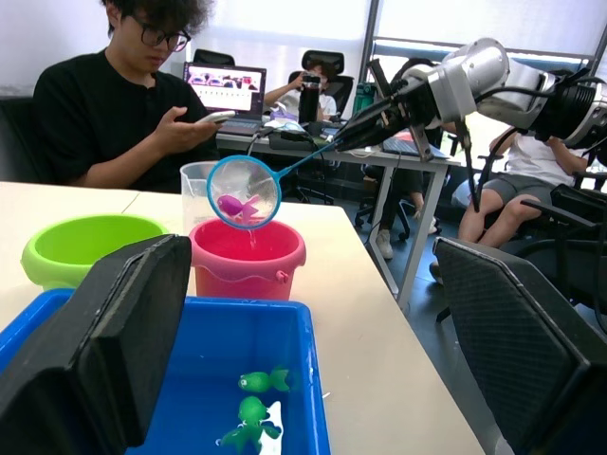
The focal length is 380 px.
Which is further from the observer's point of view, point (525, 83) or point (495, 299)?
point (525, 83)

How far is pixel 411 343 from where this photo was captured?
39.3cm

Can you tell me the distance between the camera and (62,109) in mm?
851

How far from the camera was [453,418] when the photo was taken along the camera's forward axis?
0.310 m

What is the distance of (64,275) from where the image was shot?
294 mm

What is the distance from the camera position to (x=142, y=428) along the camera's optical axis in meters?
0.069

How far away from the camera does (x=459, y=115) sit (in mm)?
376

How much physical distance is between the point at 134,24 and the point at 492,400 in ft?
3.262

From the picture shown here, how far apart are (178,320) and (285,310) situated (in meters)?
0.193

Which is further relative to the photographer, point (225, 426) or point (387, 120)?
point (387, 120)

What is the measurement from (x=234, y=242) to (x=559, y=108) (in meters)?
0.357

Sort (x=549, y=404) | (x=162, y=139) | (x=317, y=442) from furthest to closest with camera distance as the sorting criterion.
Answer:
(x=162, y=139), (x=317, y=442), (x=549, y=404)

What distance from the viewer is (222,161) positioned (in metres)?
0.350

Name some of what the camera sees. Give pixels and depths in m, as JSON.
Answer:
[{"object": "seated person", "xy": [124, 105], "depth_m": 0.924}]

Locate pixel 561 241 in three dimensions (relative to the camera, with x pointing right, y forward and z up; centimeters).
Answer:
(79.2, 111.3, -4.5)

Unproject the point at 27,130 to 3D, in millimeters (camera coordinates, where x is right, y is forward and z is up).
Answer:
(-630, 855, 221)

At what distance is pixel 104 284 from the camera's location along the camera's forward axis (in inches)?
2.62

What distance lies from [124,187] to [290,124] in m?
0.651
